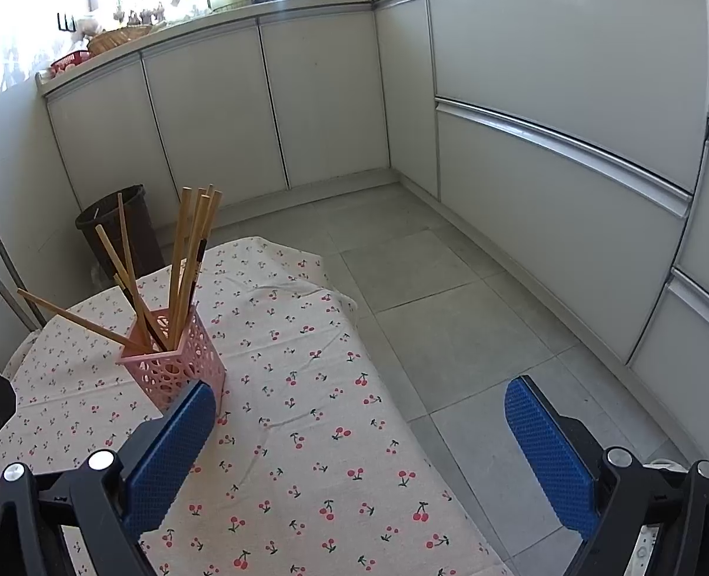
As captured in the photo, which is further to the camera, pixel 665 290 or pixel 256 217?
pixel 256 217

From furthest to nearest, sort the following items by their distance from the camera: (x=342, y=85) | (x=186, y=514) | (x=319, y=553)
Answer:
(x=342, y=85)
(x=186, y=514)
(x=319, y=553)

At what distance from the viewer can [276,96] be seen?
1.079 m

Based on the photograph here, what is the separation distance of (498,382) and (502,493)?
22.5cm

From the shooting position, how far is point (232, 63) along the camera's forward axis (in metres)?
0.964

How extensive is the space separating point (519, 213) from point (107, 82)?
4.205 feet

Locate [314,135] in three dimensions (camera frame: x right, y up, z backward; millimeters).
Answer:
(-143, 539, -1203)

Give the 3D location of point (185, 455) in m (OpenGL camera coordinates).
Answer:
(-0.047, -0.046, -0.085)

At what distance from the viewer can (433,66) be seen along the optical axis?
2.662 feet

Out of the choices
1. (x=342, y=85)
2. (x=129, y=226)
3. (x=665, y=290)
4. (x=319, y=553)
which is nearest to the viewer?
(x=319, y=553)

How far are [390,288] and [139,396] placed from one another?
647 mm

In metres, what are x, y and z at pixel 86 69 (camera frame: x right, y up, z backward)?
(-0.883, 0.707, -0.775)

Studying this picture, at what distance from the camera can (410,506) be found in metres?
0.251

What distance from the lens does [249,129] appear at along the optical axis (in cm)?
111.5

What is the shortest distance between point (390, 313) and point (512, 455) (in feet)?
1.389

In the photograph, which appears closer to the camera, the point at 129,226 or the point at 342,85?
the point at 129,226

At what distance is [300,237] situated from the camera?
3.822 ft

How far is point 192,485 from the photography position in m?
0.279

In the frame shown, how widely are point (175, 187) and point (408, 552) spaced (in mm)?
1271

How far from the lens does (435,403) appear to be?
0.619 meters

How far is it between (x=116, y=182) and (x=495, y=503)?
139.6 centimetres

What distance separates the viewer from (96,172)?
0.993 metres

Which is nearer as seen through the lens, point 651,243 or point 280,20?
point 651,243
